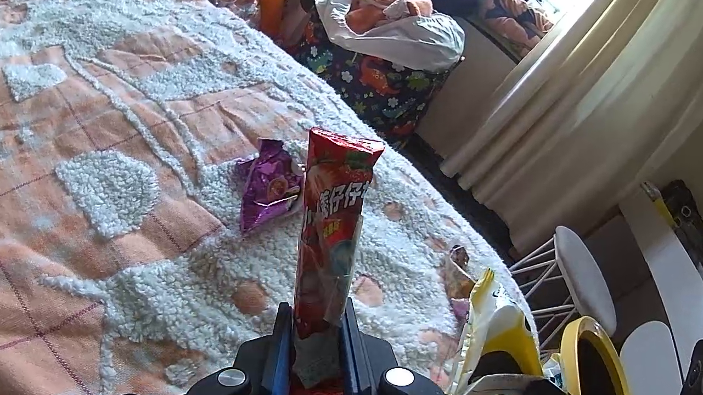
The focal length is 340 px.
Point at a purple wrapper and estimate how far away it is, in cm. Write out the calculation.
Position in the image: (273, 180)
Edge pixels: (267, 139), (273, 218)
Apparent span = √((273 − 267)² + (218 − 139)²) = 79 px
Physical span ≈ 4.0 cm
Distance = focal length × physical span ÷ apparent span = 340 × 4.0 ÷ 79 = 17.2 cm
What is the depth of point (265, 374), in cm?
8.1
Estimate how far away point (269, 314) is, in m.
0.151
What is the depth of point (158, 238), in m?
0.142
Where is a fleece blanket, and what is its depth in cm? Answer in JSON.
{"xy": [65, 111], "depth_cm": 15.1}
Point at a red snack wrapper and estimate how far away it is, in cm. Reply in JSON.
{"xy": [339, 161], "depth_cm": 8.7}
